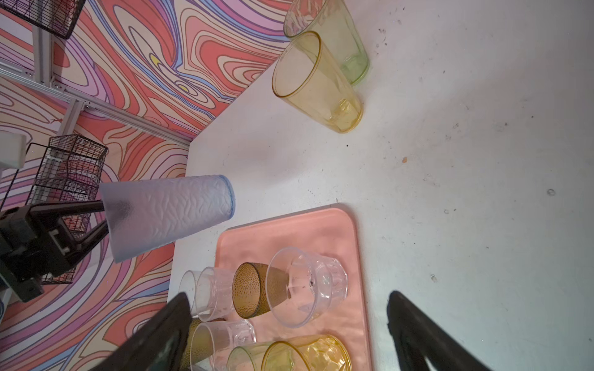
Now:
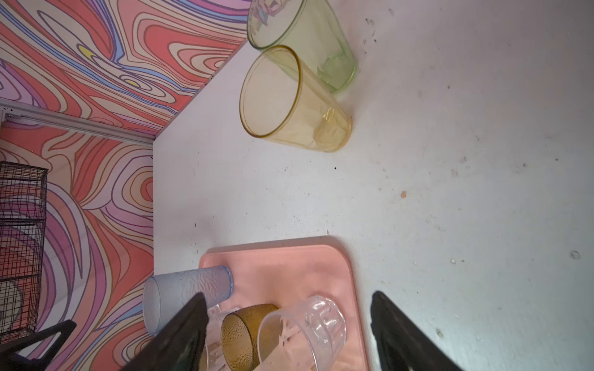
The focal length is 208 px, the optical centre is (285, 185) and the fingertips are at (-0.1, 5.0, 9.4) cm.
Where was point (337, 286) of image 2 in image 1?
[343, 246]
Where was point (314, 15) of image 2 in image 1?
[337, 17]
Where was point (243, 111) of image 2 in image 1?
[274, 83]
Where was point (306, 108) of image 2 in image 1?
[322, 74]
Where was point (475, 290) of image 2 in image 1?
[465, 234]
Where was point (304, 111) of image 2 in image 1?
[321, 79]
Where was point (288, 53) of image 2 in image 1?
[313, 37]
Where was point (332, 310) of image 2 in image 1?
[336, 268]
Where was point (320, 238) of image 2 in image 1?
[330, 206]
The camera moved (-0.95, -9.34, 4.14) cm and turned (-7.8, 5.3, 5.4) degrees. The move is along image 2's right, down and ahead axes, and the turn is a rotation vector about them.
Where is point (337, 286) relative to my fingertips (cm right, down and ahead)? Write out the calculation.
Same point in image 1: (343, 246)
Lens distortion: small
Without the rotation = (343, 246) rotated by (7.8, -5.3, -5.4) degrees = (325, 211)
Parallax in y = 211 - 286 = -75 px
Pixels from centre = 211 - 185 = 26 px
Depth = (focal length × move down - pixels from centre × move ahead) / parallax = (208 × (-9.34) - 26 × 4.14) / (-75) = (-1942.72 - 107.64) / (-75) = -2050.36 / (-75) = 27.3 cm
Right of the camera ≈ 6.9 cm
Down from the camera ≈ 12.5 cm
Offset = (right, down, depth) - fingertips = (6.9, 12.5, 27.3) - (-0.1, 5.0, 9.4) = (7.0, 7.5, 17.9) cm
Would closing now pinch that exact spot? no
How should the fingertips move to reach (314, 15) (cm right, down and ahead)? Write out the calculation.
Same point in image 1: (337, 17)
Lens distortion: small, but non-square pixels can throw off triangulation
Depth ≈ 19.3 cm
Right of the camera ≈ 2.7 cm
Down from the camera ≈ -14.8 cm
Offset = (right, down, depth) - fingertips = (2.7, -14.8, 19.3) - (-0.1, 5.0, 9.4) = (2.8, -19.8, 9.9) cm
Would closing now pinch that exact spot? no
